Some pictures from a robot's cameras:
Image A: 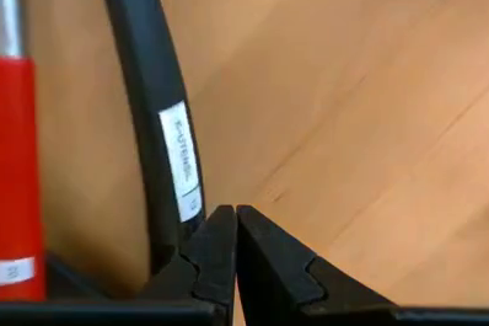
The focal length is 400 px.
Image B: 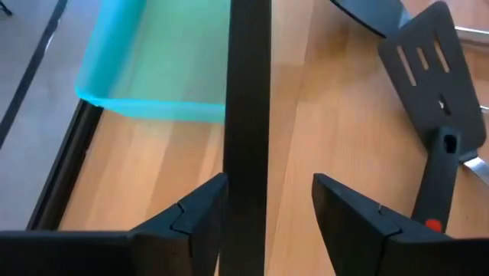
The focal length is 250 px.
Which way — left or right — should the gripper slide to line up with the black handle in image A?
left

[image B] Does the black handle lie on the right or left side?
right

